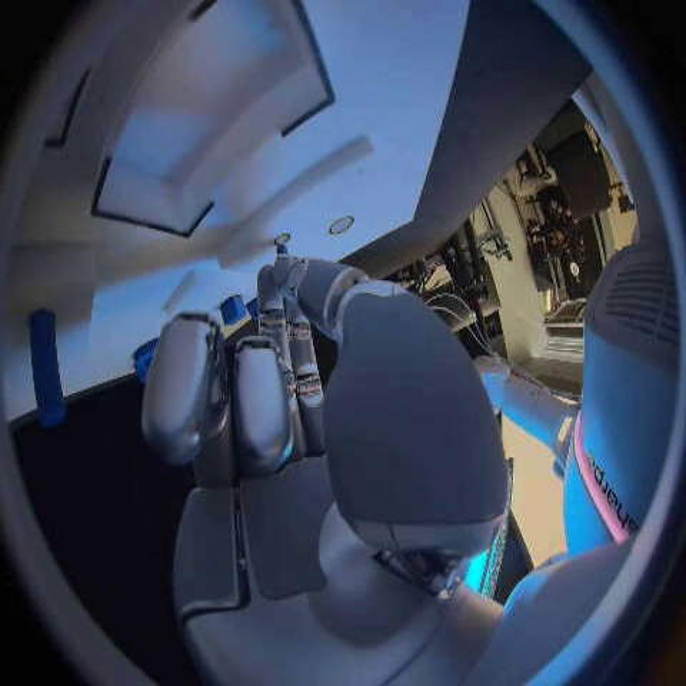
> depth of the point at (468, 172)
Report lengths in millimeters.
145
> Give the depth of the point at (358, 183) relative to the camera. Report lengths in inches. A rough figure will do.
4
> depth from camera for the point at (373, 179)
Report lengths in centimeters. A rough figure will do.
11
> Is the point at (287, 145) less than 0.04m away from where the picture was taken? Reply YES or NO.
NO.
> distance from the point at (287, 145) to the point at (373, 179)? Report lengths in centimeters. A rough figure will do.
7
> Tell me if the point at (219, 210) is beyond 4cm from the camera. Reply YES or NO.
YES.
